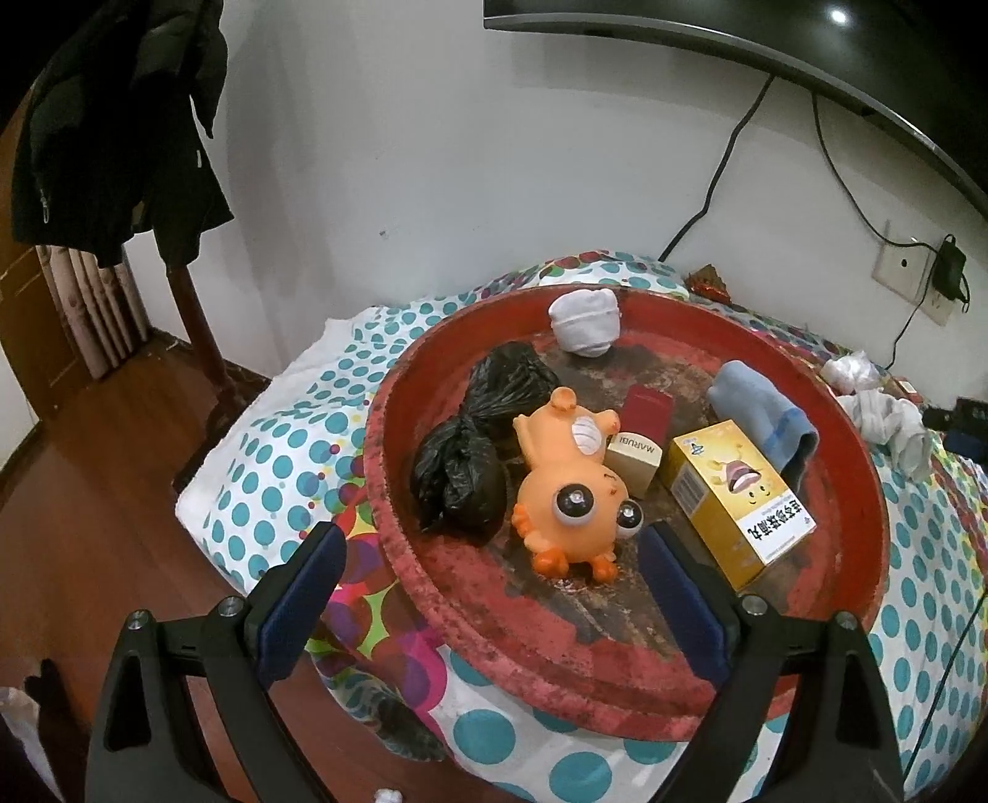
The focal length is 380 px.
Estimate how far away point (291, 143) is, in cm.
51.1
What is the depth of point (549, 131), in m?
0.375
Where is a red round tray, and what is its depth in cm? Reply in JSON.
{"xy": [617, 674], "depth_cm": 12.6}
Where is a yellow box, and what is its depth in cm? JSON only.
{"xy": [738, 501], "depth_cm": 15.5}
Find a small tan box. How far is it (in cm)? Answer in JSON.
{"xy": [633, 454], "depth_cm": 18.0}
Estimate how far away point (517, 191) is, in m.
0.449
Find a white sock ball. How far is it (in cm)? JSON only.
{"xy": [585, 317], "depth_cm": 25.9}
